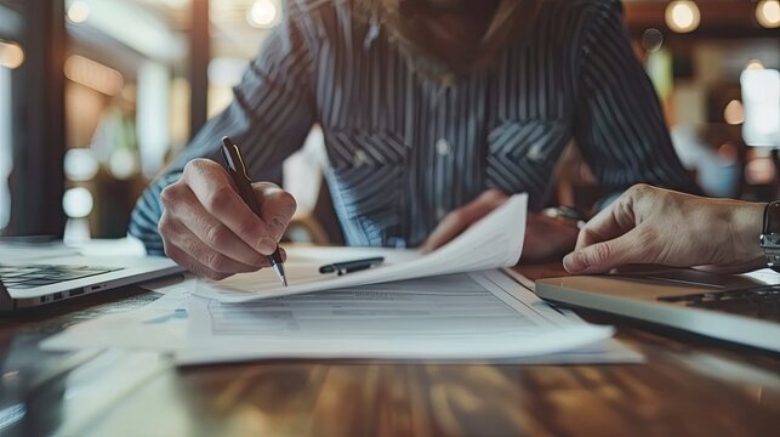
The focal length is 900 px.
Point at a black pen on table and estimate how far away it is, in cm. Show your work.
Pixel: (248, 194)
Endpoints: (223, 137), (286, 285)
Apparent size = sqrt((286 - 223)^2 + (285 - 137)^2) = 161 px
Real size: about 12.5 cm
Distance = focal length * real size / apparent size = 900 * 12.5 / 161 = 69.9 cm
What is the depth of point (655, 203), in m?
0.702
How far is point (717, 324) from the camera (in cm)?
52.4
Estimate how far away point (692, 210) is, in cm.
68.2
